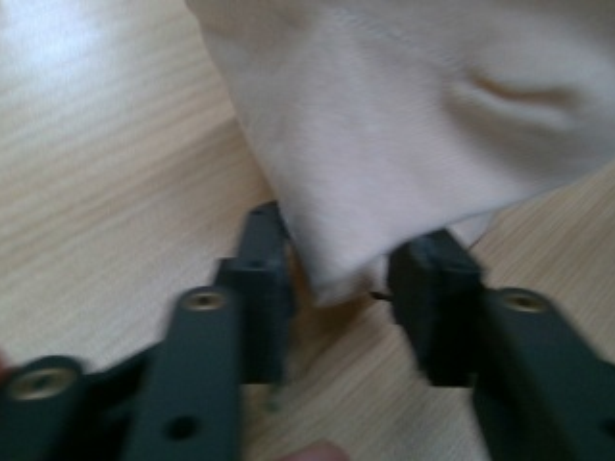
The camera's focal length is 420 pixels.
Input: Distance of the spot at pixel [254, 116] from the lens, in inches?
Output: 3.7 in
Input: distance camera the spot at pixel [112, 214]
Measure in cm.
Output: 11.7 cm
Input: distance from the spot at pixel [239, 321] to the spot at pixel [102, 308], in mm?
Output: 54 mm
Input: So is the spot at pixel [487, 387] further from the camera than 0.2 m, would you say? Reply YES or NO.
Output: NO
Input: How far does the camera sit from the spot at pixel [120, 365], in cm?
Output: 6.5 cm
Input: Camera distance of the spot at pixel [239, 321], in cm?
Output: 6.8 cm
